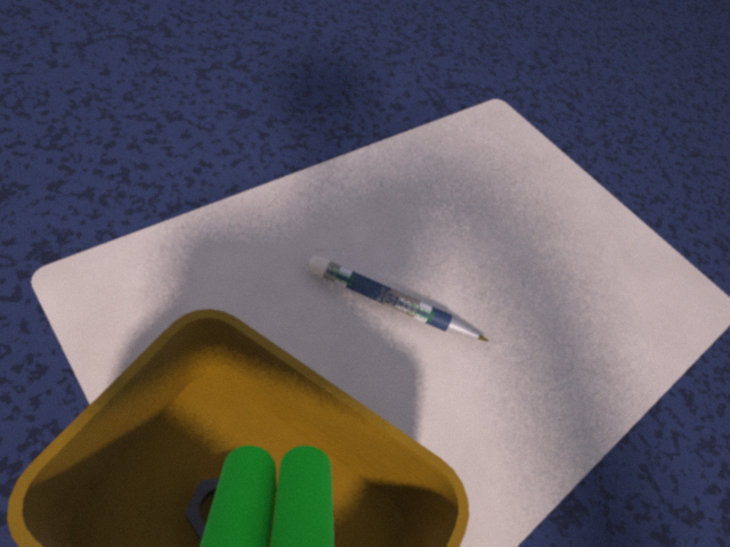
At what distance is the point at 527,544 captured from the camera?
26.6 centimetres

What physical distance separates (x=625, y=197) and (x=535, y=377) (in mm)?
219

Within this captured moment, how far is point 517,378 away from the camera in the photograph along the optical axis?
31.9 cm

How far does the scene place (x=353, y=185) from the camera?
1.241 ft

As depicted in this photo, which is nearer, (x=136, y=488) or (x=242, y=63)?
(x=136, y=488)

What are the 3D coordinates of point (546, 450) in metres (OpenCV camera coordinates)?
(0.104, 0.102, 0.297)

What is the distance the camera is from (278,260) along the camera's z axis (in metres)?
0.324

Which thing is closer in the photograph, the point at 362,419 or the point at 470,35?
the point at 362,419

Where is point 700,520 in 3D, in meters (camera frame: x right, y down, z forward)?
(0.190, 0.140, 0.299)

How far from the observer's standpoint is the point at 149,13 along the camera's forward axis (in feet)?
1.436

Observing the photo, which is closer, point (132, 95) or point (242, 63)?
point (132, 95)

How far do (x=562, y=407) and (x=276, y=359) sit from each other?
19.4 centimetres

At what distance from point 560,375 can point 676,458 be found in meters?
0.081

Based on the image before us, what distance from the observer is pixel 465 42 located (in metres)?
0.537

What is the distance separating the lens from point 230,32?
1.477 feet

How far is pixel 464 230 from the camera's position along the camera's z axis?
380mm

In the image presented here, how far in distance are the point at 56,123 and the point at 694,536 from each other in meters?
0.477
